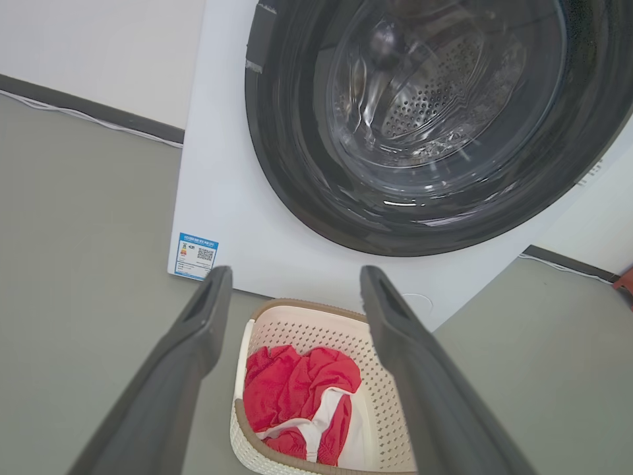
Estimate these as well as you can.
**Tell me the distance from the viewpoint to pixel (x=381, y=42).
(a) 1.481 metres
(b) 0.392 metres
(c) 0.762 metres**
b

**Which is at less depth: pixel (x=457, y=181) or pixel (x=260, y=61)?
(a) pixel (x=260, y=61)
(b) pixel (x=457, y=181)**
a

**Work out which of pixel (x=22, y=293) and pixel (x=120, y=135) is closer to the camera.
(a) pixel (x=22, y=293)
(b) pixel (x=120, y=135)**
a

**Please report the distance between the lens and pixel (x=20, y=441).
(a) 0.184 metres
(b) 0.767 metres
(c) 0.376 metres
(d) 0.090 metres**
c

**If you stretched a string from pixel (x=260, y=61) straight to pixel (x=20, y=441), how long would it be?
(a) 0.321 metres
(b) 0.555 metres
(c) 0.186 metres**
b

